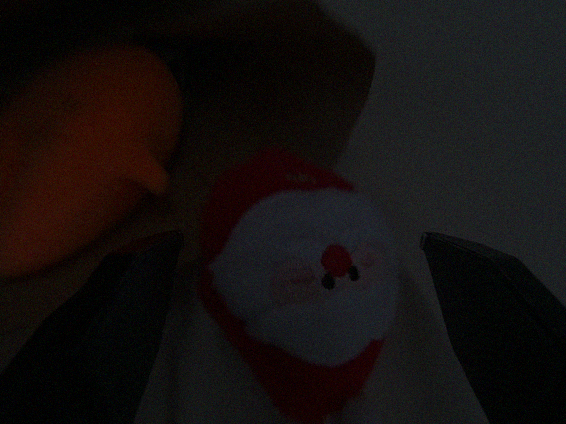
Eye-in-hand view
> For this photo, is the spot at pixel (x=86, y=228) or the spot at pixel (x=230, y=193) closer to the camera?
The spot at pixel (x=230, y=193) is the nearer one.
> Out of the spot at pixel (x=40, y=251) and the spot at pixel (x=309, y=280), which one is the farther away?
The spot at pixel (x=40, y=251), I'd say.
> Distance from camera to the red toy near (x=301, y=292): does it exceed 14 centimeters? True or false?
False
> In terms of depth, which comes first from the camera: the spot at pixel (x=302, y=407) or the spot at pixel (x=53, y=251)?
That would be the spot at pixel (x=302, y=407).
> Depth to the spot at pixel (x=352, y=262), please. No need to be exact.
Looks like 9 centimeters.
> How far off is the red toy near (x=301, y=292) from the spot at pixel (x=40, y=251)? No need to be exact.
The distance is about 9 centimeters.
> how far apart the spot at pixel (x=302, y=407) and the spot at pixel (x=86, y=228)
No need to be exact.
I get 9 centimeters.
